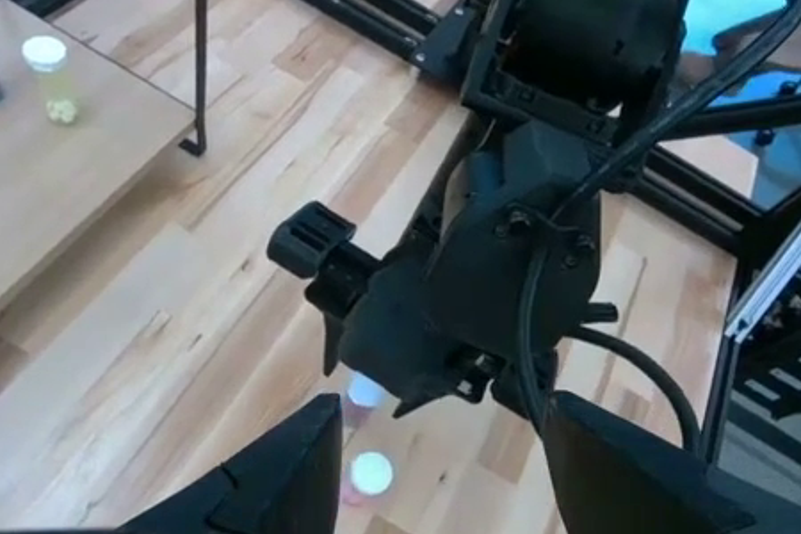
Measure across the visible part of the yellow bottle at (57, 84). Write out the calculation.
Physical size: about 6.3 cm
Opposite edges: (38, 37), (73, 122)
Size in pixels = sqrt((73 - 38)^2 + (122 - 37)^2) = 92 px
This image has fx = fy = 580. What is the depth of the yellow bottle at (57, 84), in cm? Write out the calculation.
Distance from the camera = focal length * physical size / size in pixels = 580 * 6.3 / 92 = 39.7 cm
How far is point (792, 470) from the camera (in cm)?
151.5
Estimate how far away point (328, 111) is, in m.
0.58
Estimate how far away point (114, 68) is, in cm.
47.4
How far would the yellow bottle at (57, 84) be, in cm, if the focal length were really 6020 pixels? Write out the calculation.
Distance from the camera = focal length * physical size / size in pixels = 6020 * 6.3 / 92 = 412.2 cm
